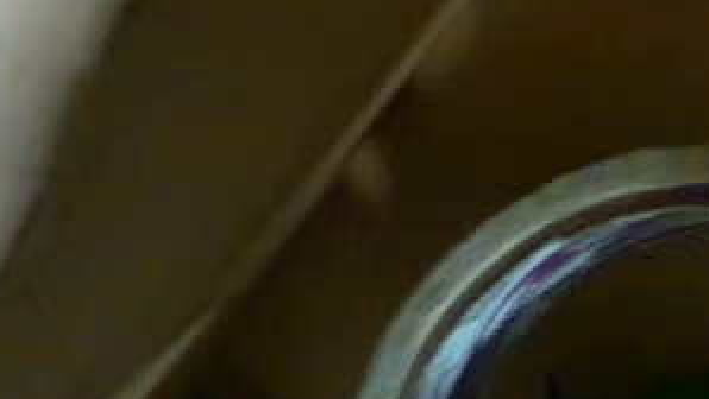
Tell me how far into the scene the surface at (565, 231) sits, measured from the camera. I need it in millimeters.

127 mm

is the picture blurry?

yes, it's quite blurry.

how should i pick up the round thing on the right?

gently, by its rim

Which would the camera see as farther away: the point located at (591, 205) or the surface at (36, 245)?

the surface at (36, 245)

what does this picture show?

a blurry close-up of dark brown surfaces with a pale diagonal edge, a whitish patch in the top left, and part of a shiny, grey-rimmed round object on the right.

